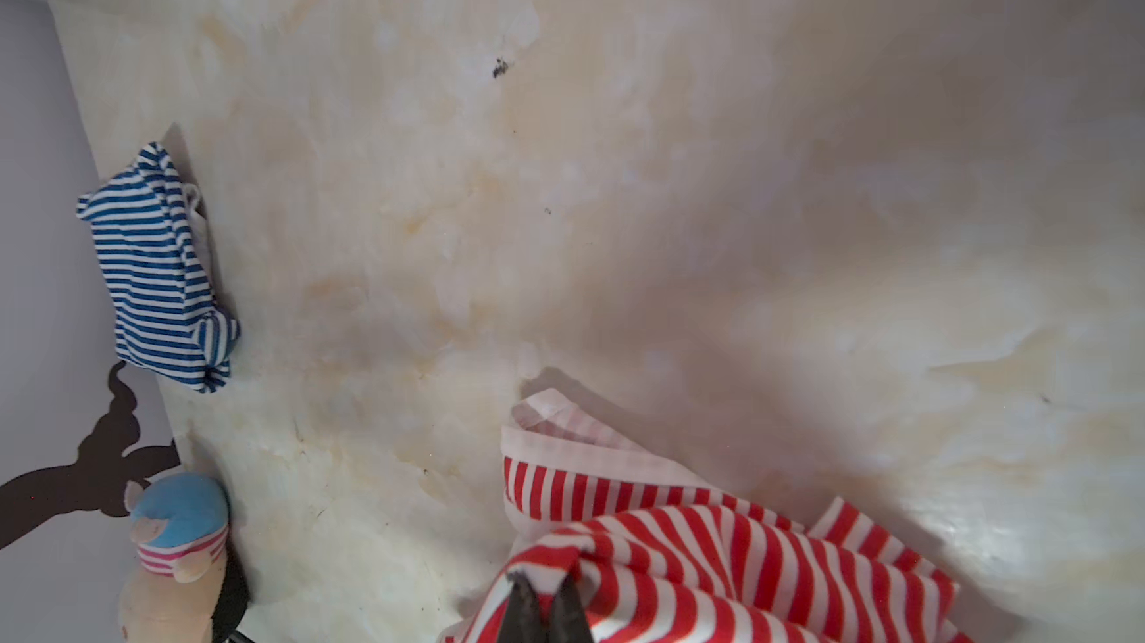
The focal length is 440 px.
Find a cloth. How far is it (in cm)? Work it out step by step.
Location: (177, 334)
Edge pixels: (115, 176), (197, 390)
Size in pixels = sqrt((197 - 115)^2 + (390 - 176)^2) = 229 px
Actual size: about 19.4 cm
Distance = focal length * actual size / size in pixels = 440 * 19.4 / 229 = 37.3 cm
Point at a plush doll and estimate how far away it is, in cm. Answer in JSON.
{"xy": [186, 594], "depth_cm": 41.6}
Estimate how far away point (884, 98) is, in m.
0.124
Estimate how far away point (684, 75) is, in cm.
15.0
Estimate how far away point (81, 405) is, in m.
0.502
